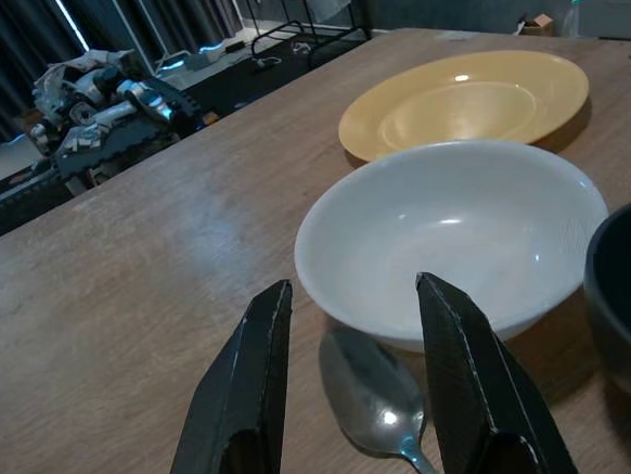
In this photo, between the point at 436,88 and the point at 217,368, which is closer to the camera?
the point at 217,368

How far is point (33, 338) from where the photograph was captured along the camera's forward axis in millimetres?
326

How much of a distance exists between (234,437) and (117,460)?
7.87 inches

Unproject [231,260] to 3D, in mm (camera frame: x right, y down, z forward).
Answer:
(-61, 18, 325)

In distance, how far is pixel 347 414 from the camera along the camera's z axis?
0.19m

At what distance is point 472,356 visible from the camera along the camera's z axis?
0.246 feet

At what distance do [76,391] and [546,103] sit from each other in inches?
15.26

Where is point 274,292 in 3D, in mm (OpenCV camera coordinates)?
(-9, 12, 98)

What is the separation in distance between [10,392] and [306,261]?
0.717ft

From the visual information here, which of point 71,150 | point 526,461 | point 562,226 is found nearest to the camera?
point 526,461

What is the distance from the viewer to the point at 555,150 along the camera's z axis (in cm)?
30.3

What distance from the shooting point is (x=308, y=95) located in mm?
542

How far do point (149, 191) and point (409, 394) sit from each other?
0.37m

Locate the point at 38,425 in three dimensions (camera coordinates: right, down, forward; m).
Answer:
(-0.159, 0.109, 0.255)

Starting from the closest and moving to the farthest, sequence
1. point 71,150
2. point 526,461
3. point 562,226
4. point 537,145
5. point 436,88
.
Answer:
point 526,461, point 562,226, point 537,145, point 436,88, point 71,150

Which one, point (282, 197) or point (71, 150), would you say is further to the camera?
point (71, 150)

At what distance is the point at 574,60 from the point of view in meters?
0.40

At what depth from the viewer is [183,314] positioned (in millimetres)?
293

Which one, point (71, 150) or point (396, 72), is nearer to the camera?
point (396, 72)

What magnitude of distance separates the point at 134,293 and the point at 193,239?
6.3 centimetres

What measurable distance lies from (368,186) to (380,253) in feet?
0.14

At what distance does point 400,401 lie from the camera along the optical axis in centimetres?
18.9

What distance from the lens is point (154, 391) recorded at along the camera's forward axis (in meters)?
0.25
